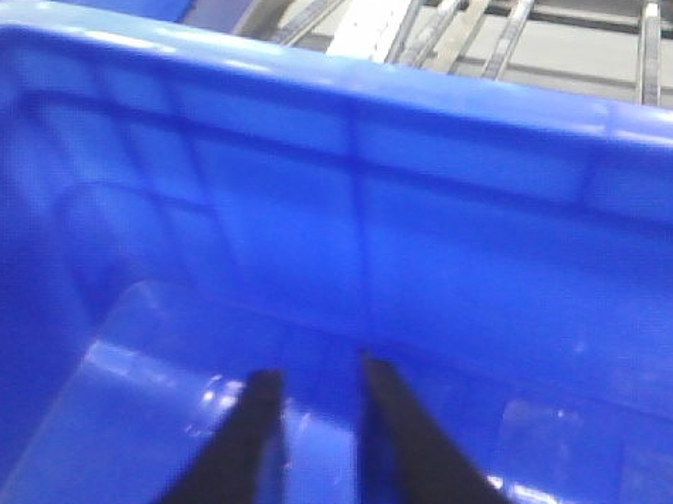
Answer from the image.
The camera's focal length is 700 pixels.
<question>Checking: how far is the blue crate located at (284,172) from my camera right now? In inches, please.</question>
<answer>I'd estimate 9.4 in.</answer>
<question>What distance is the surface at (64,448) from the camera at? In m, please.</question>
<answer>Roughly 0.308 m.</answer>
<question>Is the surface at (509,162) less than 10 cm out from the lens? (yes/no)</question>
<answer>no</answer>
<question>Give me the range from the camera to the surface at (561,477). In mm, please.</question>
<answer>290 mm from the camera.</answer>
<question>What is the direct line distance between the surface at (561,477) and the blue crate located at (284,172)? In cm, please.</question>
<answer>roughly 16.8 cm</answer>
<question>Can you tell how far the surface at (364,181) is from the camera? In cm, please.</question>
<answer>22.9 cm from the camera.</answer>
